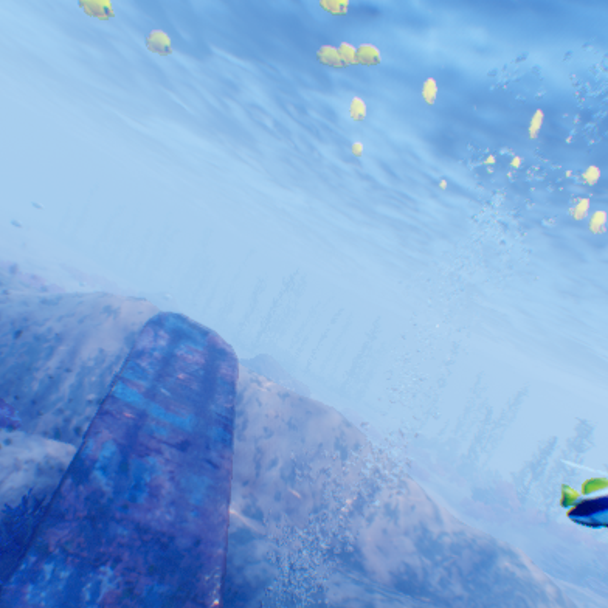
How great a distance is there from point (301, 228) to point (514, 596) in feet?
151

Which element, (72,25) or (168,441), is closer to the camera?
(168,441)

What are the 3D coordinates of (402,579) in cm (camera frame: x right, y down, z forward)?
(184, 519, 876)

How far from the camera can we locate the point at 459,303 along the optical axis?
47947mm

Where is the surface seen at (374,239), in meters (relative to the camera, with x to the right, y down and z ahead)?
(5.43, -4.70, 40.17)

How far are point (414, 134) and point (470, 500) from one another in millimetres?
17516

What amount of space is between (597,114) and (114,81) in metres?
30.3

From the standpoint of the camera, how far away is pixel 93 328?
10.9 meters

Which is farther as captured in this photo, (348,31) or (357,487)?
(348,31)

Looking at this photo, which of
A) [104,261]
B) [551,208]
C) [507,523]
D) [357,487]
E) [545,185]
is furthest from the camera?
[104,261]

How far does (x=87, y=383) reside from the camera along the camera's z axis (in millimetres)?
9950

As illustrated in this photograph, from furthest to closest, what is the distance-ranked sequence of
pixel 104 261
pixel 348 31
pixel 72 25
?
pixel 104 261 → pixel 72 25 → pixel 348 31

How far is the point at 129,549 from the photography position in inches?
234

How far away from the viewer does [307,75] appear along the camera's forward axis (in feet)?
63.6

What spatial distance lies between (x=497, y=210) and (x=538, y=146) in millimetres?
6389

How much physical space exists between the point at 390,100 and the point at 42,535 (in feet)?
55.1

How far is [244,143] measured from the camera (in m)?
32.6

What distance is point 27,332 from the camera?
1055 cm

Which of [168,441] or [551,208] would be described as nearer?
[168,441]

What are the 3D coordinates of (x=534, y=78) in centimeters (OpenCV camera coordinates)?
(562, -540, 1334)

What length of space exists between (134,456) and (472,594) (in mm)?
6680

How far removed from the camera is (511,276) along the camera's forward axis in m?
30.9

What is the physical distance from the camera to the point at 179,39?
22261mm
